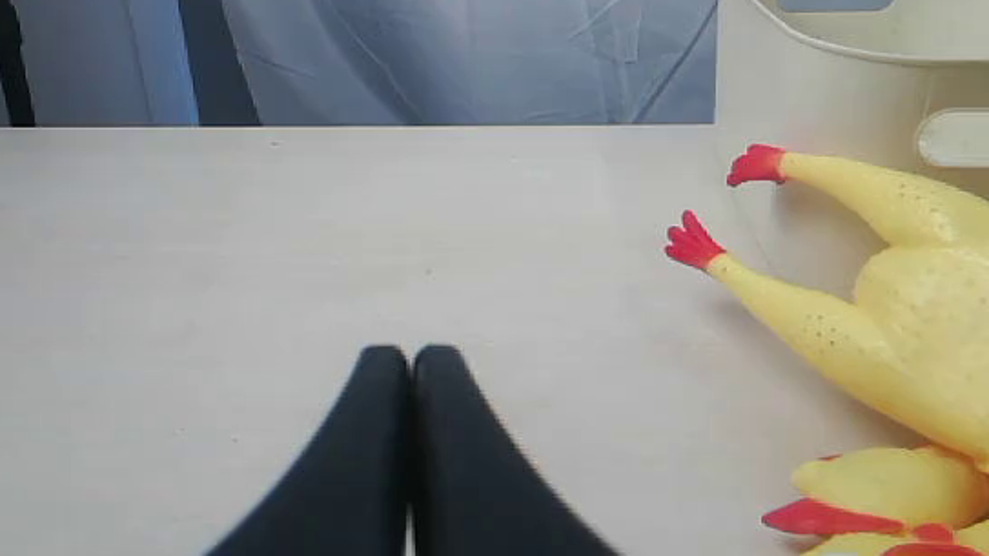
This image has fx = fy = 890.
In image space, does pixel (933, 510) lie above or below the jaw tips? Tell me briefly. Pixel (933, 510) appears below the jaw tips in the image.
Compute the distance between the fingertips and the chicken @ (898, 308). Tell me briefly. 282mm away.
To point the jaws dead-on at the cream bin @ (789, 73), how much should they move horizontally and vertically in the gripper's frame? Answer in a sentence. Go 183mm right and 38mm down.
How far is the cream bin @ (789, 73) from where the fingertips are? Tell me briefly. 372mm in a straight line.
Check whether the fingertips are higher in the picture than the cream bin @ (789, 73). No.
